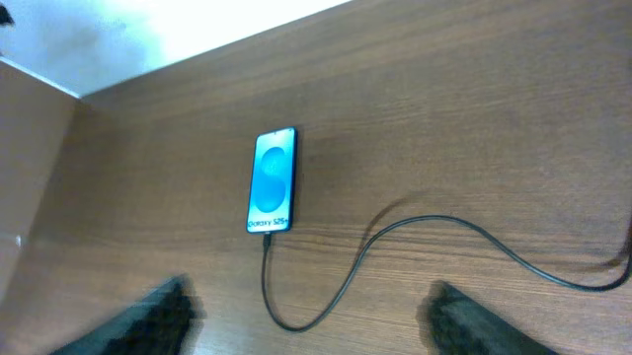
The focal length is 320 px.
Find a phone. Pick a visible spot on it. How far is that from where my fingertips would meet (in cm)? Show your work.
Where the fingertips would meet: pixel (312, 293), depth ~ 9.5 cm
Phone: pixel (275, 147), depth ~ 49.3 cm
Forward = object depth - fingertip depth = 49.3 - 9.5 = 39.8 cm
Right of the fingertips ~ -5.8 cm
Down from the fingertips ~ -7.9 cm
Distance = sqrt(forward**2 + right**2 + down**2) = sqrt(39.8**2 + (-5.8)**2 + (-7.9)**2) = 41.0 cm
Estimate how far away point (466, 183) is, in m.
0.355
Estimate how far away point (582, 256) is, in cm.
28.7
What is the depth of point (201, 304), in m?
0.467
